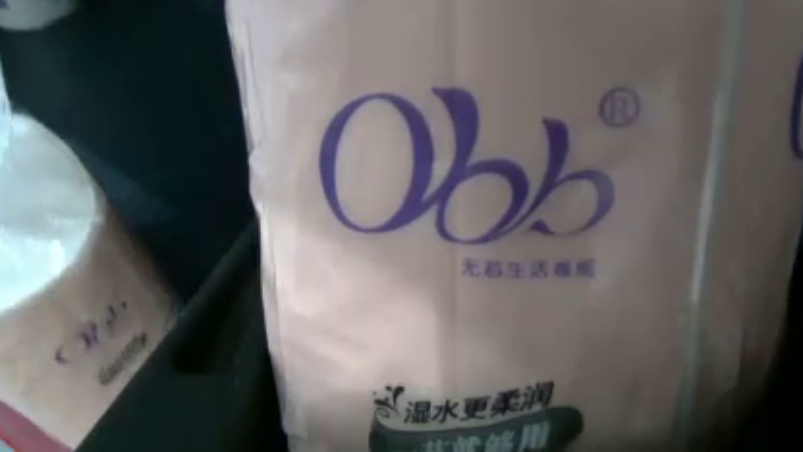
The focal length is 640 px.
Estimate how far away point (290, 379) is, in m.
0.077
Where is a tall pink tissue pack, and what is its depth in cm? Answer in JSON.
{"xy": [531, 28], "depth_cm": 5.8}
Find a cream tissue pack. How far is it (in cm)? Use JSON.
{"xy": [0, 269], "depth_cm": 17.8}
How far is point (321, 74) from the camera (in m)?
0.062
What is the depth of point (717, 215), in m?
0.068
